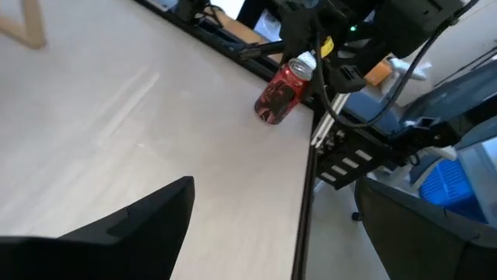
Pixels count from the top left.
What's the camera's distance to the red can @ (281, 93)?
44.8 cm.
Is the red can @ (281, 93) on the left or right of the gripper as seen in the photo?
Right.
